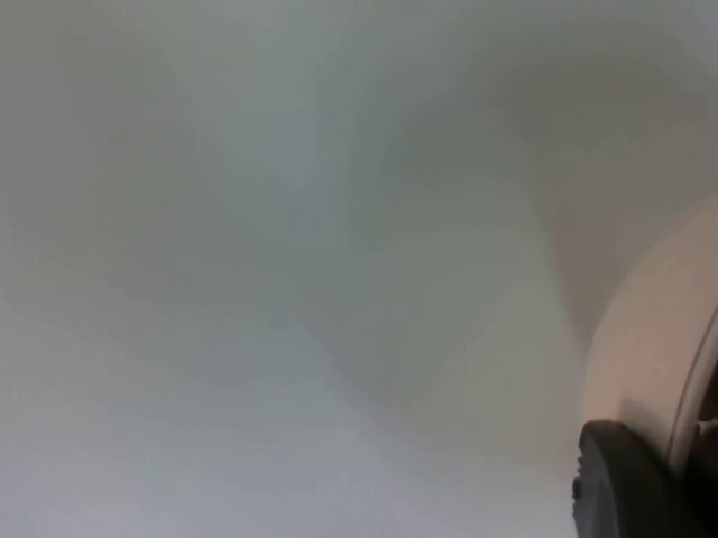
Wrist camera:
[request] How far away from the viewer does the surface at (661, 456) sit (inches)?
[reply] 4.0 inches
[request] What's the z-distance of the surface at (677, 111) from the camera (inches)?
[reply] 8.2 inches
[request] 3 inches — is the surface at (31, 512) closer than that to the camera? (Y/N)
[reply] N
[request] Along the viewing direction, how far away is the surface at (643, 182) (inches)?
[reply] 8.2 inches
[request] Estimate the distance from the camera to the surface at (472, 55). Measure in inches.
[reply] 7.9 inches
